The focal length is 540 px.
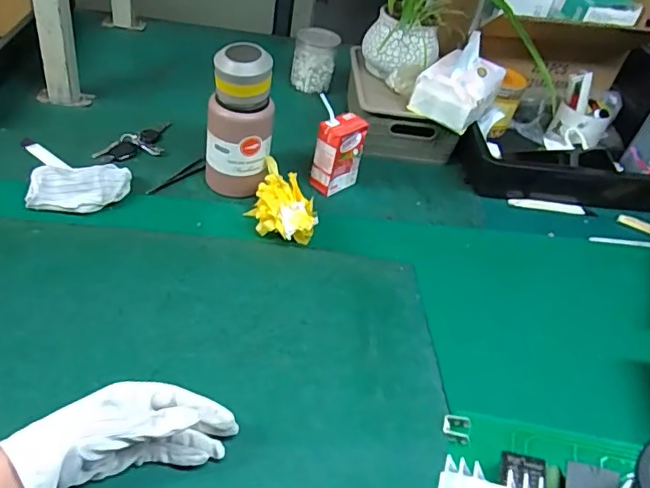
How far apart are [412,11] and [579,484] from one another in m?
0.75

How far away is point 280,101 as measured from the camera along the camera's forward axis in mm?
1013

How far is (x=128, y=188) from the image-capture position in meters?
0.71

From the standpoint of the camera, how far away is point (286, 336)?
60.7 centimetres

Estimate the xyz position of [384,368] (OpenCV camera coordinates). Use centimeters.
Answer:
(6.2, 13.2, 60.5)

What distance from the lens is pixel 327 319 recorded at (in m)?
0.63

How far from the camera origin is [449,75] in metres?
0.80

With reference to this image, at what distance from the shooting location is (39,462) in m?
0.40

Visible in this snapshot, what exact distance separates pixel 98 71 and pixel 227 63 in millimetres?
449

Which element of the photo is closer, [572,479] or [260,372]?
[572,479]

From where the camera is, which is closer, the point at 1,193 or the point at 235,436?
the point at 235,436

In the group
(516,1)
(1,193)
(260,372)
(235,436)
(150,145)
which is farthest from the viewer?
(516,1)

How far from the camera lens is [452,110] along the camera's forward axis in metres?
0.81

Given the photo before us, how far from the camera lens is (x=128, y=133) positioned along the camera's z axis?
2.605 feet

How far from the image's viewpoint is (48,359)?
52.4 centimetres

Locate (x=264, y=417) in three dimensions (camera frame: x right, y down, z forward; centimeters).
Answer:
(-6.0, 16.4, 53.3)

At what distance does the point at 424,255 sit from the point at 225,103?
0.33 metres

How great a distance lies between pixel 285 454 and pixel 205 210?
1.126 feet

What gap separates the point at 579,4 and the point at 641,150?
0.998 ft

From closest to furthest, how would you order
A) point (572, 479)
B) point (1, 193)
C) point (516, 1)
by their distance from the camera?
point (572, 479), point (1, 193), point (516, 1)

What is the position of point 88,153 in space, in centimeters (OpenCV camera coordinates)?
(-34.5, -13.2, 76.2)

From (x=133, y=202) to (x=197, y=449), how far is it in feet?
1.18

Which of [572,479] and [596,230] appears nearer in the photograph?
[572,479]
